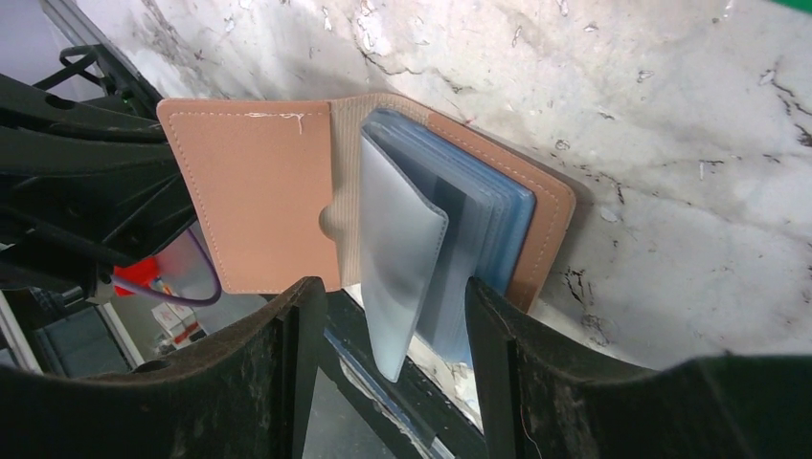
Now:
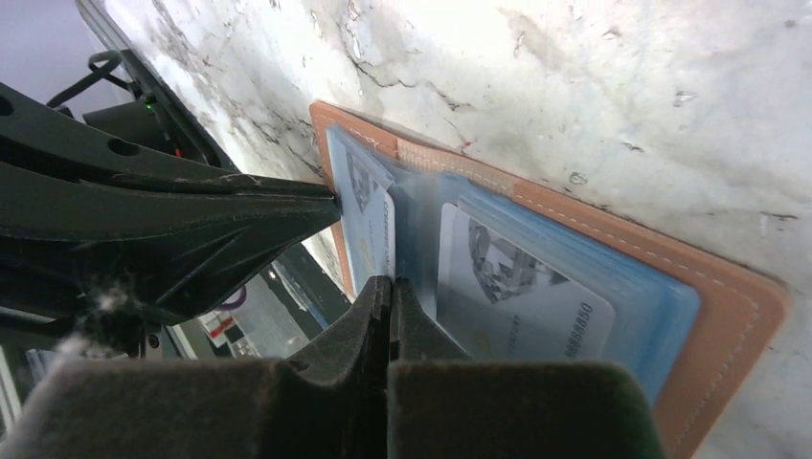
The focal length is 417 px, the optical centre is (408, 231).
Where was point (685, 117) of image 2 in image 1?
[645, 90]
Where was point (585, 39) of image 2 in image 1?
[570, 32]
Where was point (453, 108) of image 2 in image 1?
[456, 91]
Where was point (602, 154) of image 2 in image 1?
[582, 123]
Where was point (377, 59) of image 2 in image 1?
[386, 50]
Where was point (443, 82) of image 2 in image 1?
[448, 69]
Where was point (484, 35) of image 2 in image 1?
[487, 29]
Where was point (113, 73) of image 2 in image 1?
[87, 68]
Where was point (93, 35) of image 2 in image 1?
[57, 31]
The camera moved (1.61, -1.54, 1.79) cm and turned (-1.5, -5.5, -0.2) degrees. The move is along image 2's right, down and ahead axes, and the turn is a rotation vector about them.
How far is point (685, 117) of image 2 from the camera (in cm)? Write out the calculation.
Same point in image 1: (645, 90)
Lens distortion: small
Corrected for the turn = (645, 90) rotated by (1.5, 5.5, 0.2) degrees = (704, 69)
Parallax in y = 69 − 117 = -48 px
Pixels from centre = 69 − 231 = -162 px
Depth = (focal length × move down − pixels from centre × move ahead) ÷ parallax = (417 × (-1.54) − (-162) × 1.79) ÷ (-48) = (-642.18 − (-289.98)) ÷ (-48) = -352.2 ÷ (-48) = 7.3 cm
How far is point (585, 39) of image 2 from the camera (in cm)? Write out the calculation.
Same point in image 1: (570, 32)
Lens distortion: small
Corrected for the turn = (570, 32) rotated by (1.5, 5.5, 0.2) degrees = (621, 10)
Parallax in x = 621 − 585 = 36 px
Pixels from centre = 621 − 408 = 213 px
Depth = (focal length × move right − pixels from centre × move ahead) ÷ parallax = (417 × 1.61 − 213 × 1.79) ÷ 36 = (671.37 − 381.27) ÷ 36 = 290.1 ÷ 36 = 8.1 cm
